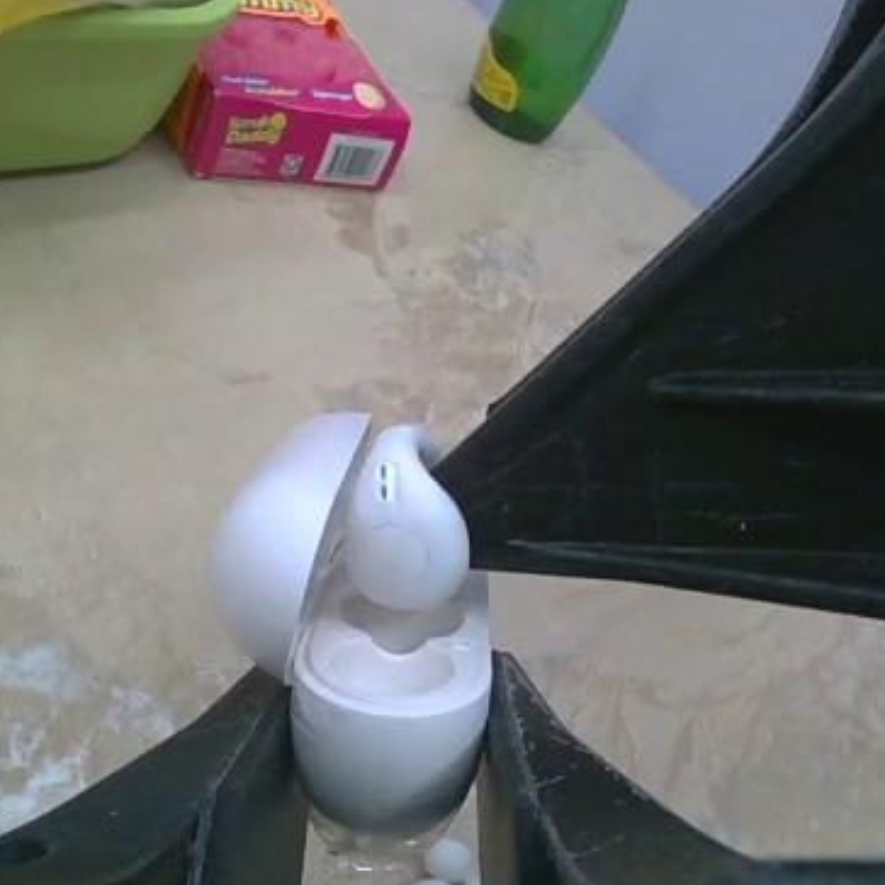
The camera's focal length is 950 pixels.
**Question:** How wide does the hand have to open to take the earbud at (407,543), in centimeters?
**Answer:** About 1.4 centimeters

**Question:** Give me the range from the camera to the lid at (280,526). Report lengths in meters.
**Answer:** About 0.105 meters

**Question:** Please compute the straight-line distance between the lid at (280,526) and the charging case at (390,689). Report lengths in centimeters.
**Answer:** About 2.2 centimeters

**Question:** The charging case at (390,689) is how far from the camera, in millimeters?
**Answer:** About 107 millimeters

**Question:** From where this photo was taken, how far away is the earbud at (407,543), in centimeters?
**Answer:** About 11.4 centimeters

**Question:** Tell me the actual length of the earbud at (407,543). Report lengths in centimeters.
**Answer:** About 2.4 centimeters

